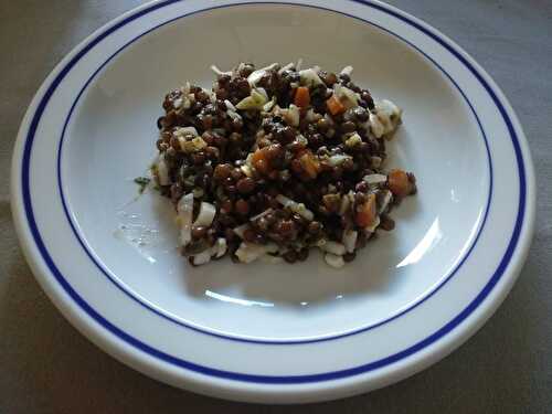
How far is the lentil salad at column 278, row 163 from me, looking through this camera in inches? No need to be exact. Its depth is about 13 inches.
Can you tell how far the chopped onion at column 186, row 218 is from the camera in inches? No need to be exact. It's about 13 inches away.
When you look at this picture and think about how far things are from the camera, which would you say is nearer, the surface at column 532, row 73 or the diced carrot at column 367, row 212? Going with the diced carrot at column 367, row 212.
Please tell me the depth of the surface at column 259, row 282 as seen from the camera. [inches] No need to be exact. About 13 inches from the camera.
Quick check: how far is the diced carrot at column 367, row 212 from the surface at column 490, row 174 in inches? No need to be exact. Looks like 2 inches.
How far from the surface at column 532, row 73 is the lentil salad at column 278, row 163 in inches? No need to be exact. It comes to 7 inches.
